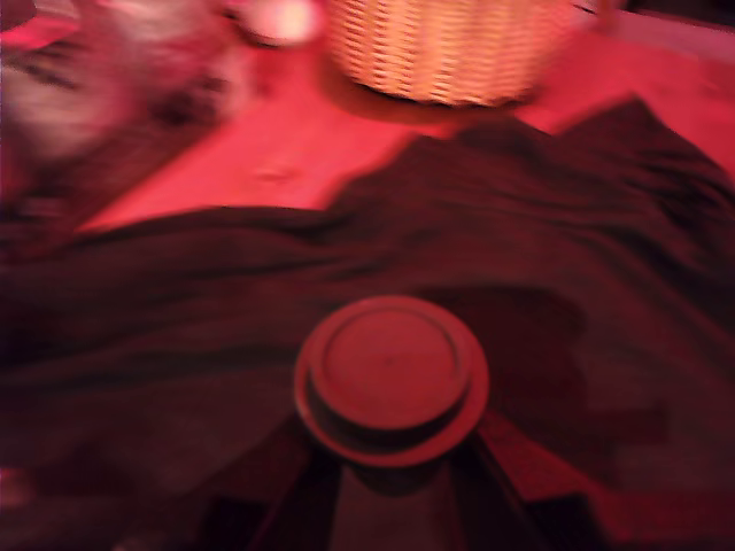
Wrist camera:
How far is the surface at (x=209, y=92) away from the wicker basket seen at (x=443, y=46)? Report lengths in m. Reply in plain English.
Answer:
approx 0.196 metres
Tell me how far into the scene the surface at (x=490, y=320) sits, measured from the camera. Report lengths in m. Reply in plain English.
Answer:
Approximately 0.295 metres.
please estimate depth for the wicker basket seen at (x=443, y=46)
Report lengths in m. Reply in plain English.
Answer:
Looks like 0.433 metres.
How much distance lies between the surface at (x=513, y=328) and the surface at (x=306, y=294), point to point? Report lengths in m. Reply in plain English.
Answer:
That's roughly 0.119 metres.
